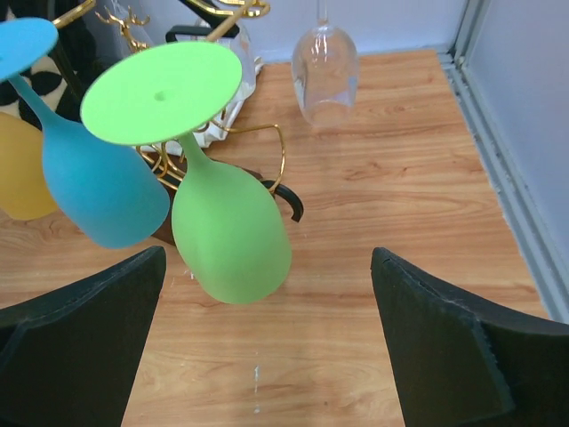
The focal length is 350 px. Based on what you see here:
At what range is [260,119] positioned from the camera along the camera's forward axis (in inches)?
21.67

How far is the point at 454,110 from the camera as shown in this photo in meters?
0.517

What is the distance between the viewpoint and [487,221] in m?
0.408

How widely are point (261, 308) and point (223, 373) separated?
0.075 meters

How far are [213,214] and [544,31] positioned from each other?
0.484m

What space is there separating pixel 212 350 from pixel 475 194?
362 mm

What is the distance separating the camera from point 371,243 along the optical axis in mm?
408

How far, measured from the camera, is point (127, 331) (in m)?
0.113

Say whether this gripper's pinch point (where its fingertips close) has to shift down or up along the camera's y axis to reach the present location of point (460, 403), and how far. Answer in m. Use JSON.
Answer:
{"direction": "down", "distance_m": 0.024}

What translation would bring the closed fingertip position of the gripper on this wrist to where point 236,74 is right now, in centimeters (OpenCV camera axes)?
(-1.3, -8.0, 0.3)

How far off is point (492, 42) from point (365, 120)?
0.804 feet

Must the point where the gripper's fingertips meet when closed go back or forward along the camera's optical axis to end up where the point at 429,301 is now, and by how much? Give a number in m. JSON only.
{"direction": "back", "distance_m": 0.057}

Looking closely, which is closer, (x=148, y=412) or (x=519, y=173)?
(x=148, y=412)

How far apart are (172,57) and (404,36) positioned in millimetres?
597

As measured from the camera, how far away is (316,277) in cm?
39.1

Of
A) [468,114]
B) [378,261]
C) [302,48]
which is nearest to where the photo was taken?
[378,261]

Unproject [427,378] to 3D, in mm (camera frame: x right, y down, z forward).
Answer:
(40, 46, 94)

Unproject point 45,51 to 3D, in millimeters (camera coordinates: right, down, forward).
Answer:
(-134, -91, 194)

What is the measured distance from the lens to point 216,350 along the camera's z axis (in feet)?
1.170

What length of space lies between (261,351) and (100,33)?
61.8 centimetres

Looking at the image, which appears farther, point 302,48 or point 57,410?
point 302,48

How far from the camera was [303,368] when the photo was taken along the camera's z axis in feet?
1.110

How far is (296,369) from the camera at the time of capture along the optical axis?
33.9cm

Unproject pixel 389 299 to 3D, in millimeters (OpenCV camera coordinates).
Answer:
(39, 32, 125)

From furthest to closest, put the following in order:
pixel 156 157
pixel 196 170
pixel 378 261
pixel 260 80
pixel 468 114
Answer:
1. pixel 260 80
2. pixel 468 114
3. pixel 156 157
4. pixel 196 170
5. pixel 378 261

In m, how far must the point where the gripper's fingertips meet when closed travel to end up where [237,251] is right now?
0.075

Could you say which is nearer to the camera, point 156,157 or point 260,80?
point 156,157
